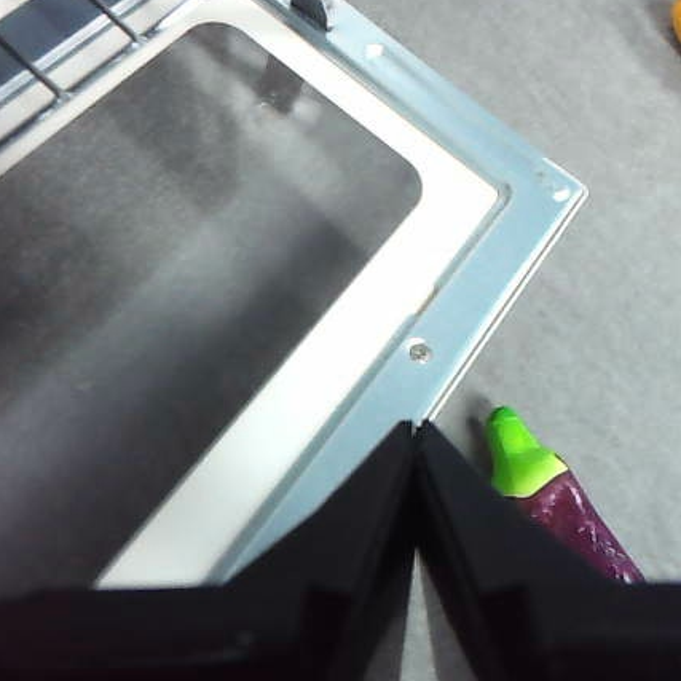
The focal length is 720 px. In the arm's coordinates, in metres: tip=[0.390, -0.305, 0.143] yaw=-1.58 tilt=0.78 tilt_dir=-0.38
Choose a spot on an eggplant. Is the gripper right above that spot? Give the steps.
Eggplant: at (535, 477)
Going straight down, the gripper lands at: (286, 521)
Gap right in the picture ≈ 0.085 m
Gap up in the picture ≈ 0.015 m
Picture right, in the arm's axes = (cos(yaw), sin(yaw)) = (cos(-1.58), sin(-1.58)) = (-0.009, -1.000)
Picture up, in the arm's axes = (-sin(yaw), cos(yaw)) = (1.000, -0.009)
Move = gap right × picture right + gap up × picture up = 0.085 × (-0.009, -1.000) + 0.015 × (1.000, -0.009) = (0.014, -0.085) m
Target = tip + move = (0.390, -0.305) + (0.014, -0.085) = (0.404, -0.390) m
Length of the move = √(0.014² + (-0.085)²) = 0.086 m
Lined up (within 0.02 m)? 0.086 ≥ 0.02, so no
